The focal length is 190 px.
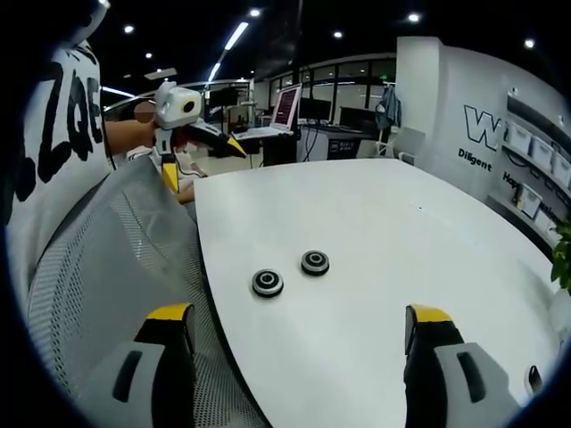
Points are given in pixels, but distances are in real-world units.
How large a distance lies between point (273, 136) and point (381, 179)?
49.1cm

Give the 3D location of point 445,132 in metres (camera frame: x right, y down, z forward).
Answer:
(1.708, -0.974, 1.449)

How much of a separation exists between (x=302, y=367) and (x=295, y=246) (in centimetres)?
20.9

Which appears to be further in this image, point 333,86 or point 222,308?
point 333,86

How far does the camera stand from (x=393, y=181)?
675 millimetres

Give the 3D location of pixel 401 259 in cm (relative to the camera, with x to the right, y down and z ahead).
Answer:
(20.2, 7.7, 31.2)

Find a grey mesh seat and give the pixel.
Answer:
(115, 267)

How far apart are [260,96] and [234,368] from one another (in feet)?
18.174

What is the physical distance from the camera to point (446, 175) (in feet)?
5.168

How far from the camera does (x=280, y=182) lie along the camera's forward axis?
58.4 cm

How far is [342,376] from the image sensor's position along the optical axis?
14.8 centimetres

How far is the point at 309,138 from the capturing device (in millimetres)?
2189

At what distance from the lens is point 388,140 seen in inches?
85.41

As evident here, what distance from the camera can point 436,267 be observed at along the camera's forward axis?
288 millimetres

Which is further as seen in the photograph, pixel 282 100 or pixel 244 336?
pixel 282 100

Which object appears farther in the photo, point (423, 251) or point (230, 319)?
point (423, 251)

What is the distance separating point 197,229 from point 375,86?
147.51 inches

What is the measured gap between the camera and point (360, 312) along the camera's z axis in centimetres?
22.2
